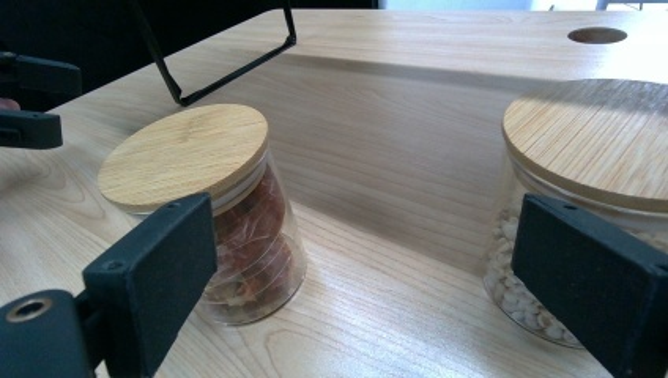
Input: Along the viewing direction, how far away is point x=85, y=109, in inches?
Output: Estimated at 16.8 inches.
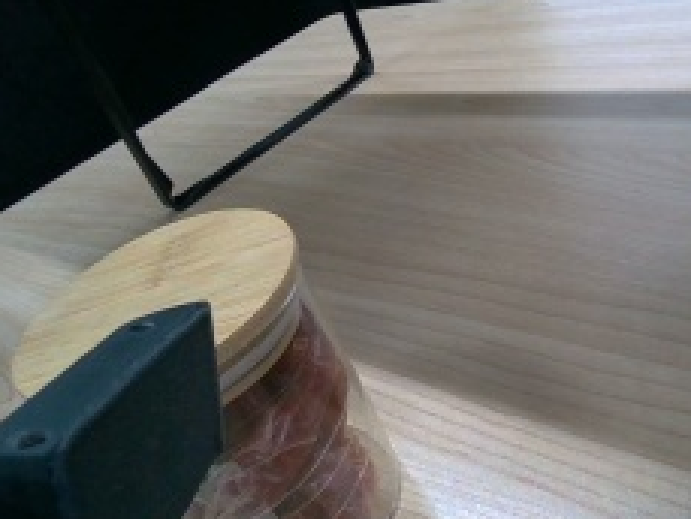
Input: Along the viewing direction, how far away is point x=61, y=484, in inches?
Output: Estimated at 2.5 inches.
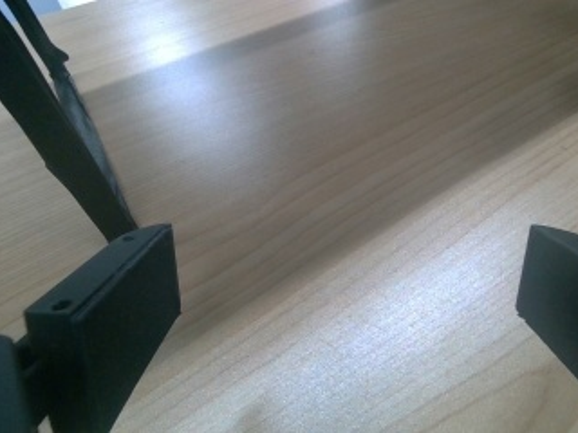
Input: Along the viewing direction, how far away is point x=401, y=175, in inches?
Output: Estimated at 7.5 inches.
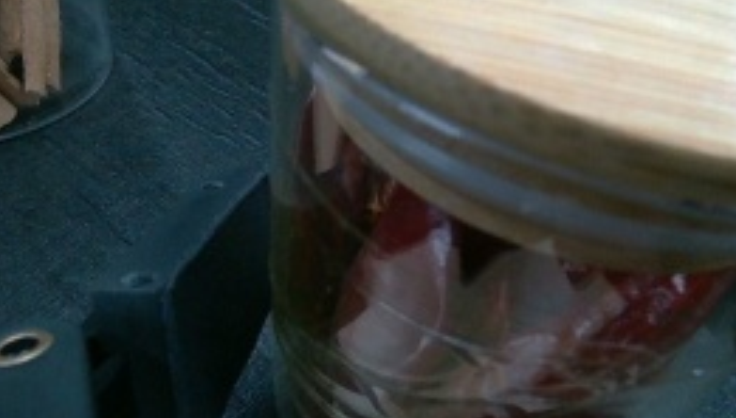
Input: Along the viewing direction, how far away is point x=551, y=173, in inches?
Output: Estimated at 1.5 inches.
